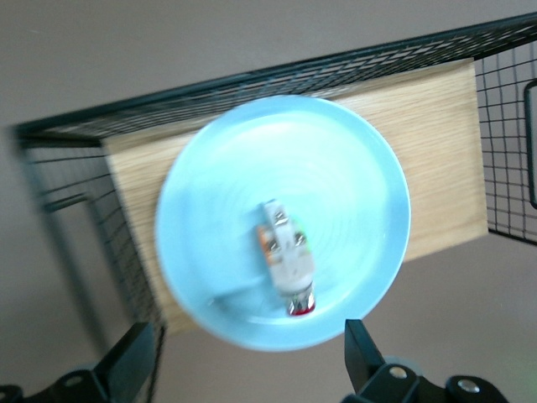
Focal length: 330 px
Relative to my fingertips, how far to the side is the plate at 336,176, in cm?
5.9 cm right, roughly.
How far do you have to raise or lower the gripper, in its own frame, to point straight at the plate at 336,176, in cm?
It's 7.6 cm up.
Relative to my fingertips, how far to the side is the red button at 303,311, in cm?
3.3 cm right, roughly.
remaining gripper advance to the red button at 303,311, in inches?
About 2.5 in along the axis.
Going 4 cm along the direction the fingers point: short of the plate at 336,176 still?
yes
